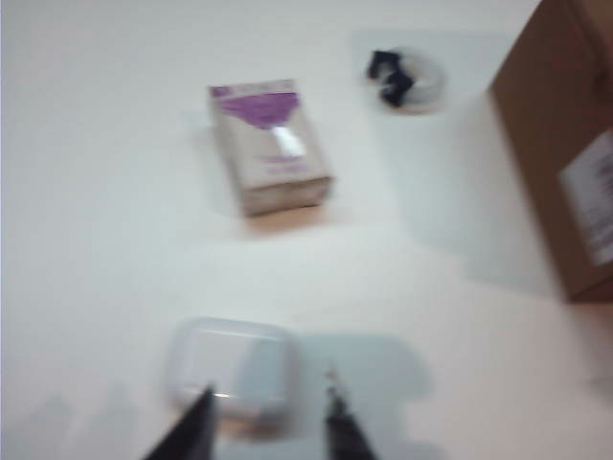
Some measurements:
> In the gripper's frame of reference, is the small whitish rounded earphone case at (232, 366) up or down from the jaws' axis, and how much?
67 mm down
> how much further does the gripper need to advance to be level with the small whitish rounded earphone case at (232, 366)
75 mm
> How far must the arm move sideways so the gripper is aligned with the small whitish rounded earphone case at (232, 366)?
28 mm left
